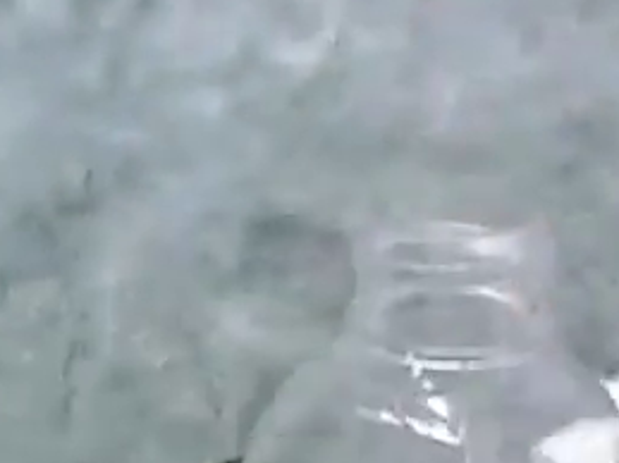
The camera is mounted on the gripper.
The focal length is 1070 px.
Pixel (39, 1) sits 26.1 cm from the camera.
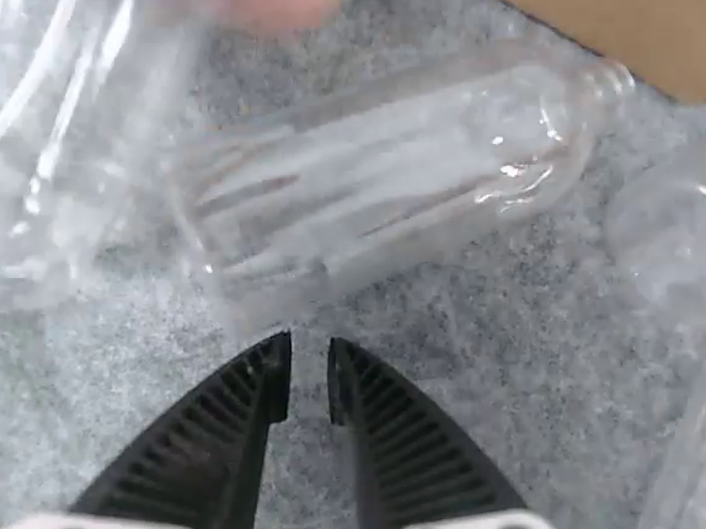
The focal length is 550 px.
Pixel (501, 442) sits 14.7 cm from the camera.
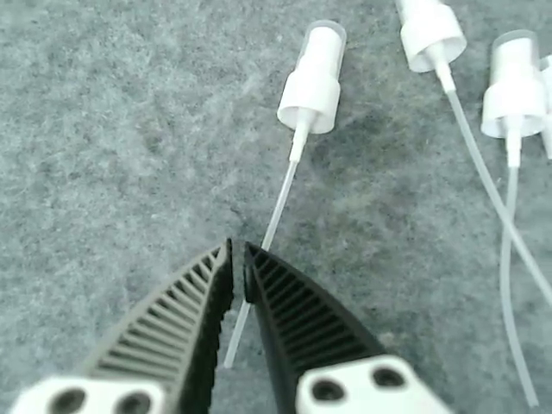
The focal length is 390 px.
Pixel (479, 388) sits 13.7 cm from the camera.
